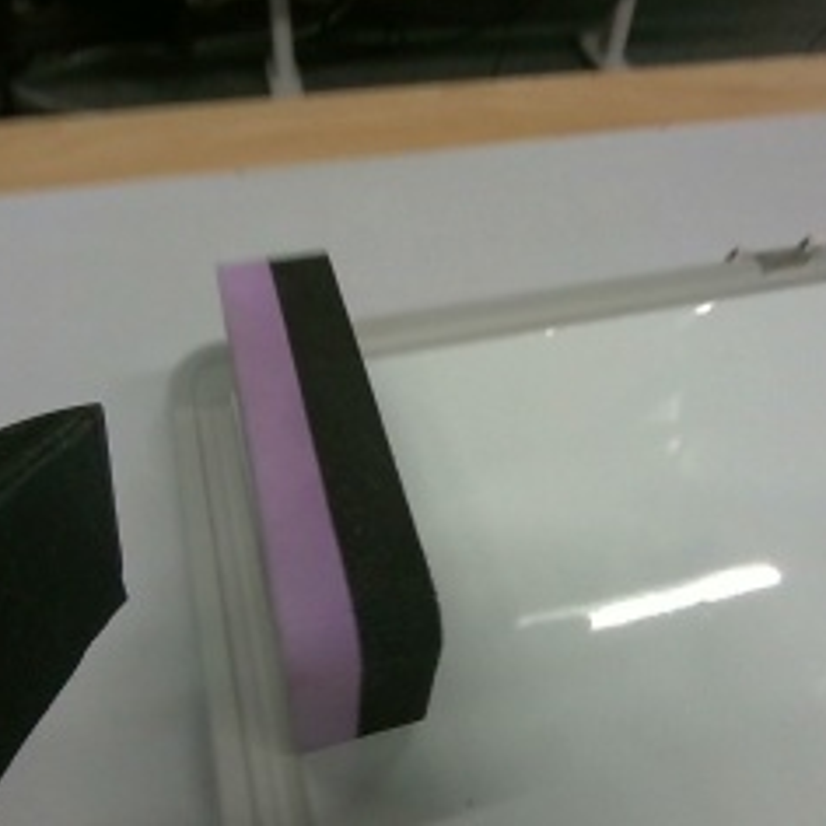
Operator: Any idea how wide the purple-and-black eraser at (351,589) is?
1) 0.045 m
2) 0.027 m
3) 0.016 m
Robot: 2)
